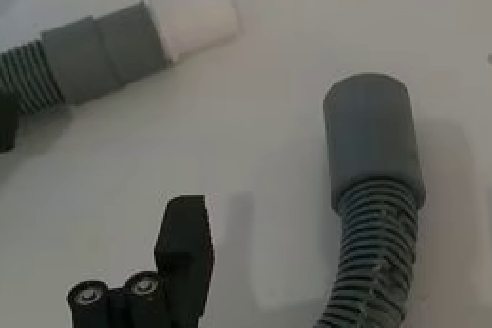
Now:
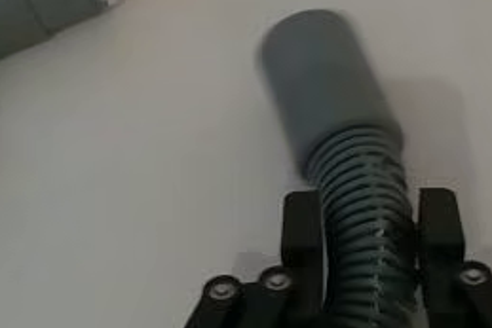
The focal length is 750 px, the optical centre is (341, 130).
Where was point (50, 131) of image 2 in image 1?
[119, 169]
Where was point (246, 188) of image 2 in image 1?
[284, 227]
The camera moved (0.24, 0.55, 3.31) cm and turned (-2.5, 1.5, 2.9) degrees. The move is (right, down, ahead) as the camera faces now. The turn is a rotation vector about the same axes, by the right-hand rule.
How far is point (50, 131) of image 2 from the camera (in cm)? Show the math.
Same point in image 1: (119, 169)
Lens distortion: small
Corrected for the turn = (119, 169) rotated by (2.5, -1.5, -2.9) degrees = (99, 148)
Disparity in x = 99 - 50 = 49 px
Pixels from centre = 99 - 341 = -242 px
Depth = (focal length * move right - pixels from centre * move ahead) / disparity = (750 * 0.24 - (-242) * 3.31) / 49 = (180 - (-801.02)) / 49 = 981.02 / 49 = 20.0 cm
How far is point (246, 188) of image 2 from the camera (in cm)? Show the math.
Same point in image 1: (284, 227)
Lens distortion: small
Corrected for the turn = (284, 227) rotated by (2.5, -1.5, -2.9) degrees = (269, 197)
Disparity in x = 269 - 246 = 23 px
Pixels from centre = 269 - 341 = -72 px
Depth = (focal length * move right - pixels from centre * move ahead) / disparity = (750 * 0.24 - (-72) * 3.31) / 23 = (180 - (-238.32)) / 23 = 418.32 / 23 = 18.2 cm
